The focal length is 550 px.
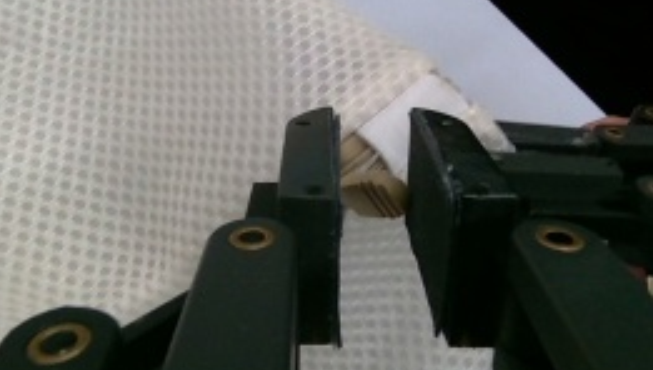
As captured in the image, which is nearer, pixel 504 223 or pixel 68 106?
pixel 504 223

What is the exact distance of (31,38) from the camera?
5.85 inches

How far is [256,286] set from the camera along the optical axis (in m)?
0.06

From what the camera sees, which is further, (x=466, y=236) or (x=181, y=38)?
(x=181, y=38)

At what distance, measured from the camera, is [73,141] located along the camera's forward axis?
0.14 metres

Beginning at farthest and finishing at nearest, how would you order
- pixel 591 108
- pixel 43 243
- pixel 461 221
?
pixel 591 108
pixel 43 243
pixel 461 221

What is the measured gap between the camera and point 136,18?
158 millimetres

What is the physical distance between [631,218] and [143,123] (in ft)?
0.41

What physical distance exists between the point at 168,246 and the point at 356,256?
0.158 ft

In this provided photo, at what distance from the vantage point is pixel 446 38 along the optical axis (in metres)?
0.27

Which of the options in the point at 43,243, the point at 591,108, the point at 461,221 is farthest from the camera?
the point at 591,108

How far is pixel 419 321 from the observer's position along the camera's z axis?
5.65 inches

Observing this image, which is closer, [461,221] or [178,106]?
[461,221]

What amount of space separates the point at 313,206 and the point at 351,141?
0.03 metres

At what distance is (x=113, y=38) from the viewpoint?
156 mm

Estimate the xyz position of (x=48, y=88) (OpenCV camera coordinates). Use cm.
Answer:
(-7.7, -2.7, 14.7)

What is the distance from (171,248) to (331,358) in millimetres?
50

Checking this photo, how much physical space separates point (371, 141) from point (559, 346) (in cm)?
5.4

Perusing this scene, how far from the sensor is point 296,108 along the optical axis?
126mm

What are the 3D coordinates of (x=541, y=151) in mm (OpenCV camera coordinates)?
(52, -8, 133)

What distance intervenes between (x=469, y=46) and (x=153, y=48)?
0.17 m

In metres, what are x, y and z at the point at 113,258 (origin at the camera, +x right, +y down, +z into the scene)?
(-0.054, 0.019, 0.138)

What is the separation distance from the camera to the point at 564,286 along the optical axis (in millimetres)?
62
